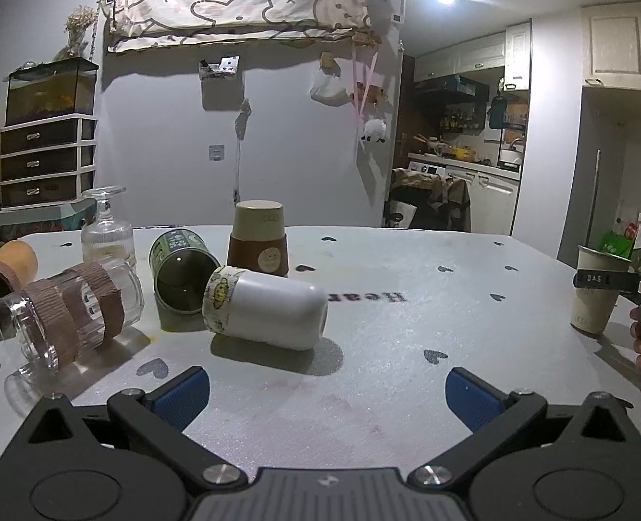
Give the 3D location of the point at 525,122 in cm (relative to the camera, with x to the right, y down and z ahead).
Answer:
(130.7, -91.4, 191.2)

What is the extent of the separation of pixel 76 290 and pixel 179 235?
0.151m

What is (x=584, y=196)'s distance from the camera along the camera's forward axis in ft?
5.092

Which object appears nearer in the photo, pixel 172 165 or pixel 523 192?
pixel 172 165

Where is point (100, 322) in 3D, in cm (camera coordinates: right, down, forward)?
(-18.5, 4.9, 25.7)

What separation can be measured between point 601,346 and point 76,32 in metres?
1.595

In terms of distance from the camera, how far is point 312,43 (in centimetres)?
114.7

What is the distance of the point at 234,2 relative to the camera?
1008 mm

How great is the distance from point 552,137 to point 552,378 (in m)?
1.908

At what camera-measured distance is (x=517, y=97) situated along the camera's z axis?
2.116 m

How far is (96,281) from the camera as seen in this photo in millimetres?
264

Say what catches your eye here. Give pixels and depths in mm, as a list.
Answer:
- white cup (266, 316): 294 mm

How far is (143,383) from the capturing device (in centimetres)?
24.9

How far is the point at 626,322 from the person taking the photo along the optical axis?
410 millimetres

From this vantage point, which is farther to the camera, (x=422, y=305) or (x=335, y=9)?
(x=335, y=9)

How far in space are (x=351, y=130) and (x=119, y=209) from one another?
3.012 ft

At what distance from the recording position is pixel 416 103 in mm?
3376

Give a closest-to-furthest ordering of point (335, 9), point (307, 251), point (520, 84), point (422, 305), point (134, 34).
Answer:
point (422, 305) → point (307, 251) → point (134, 34) → point (335, 9) → point (520, 84)
